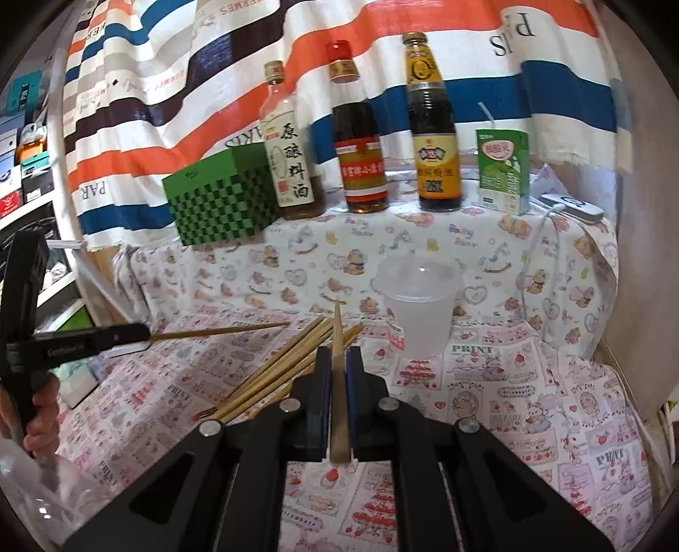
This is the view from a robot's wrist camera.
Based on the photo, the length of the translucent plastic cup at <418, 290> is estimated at 12.7 cm.
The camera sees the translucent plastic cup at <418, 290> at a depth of 24.0 cm.
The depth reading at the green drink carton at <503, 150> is 23.5 cm.
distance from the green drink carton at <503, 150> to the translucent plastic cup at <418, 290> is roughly 20.8 cm
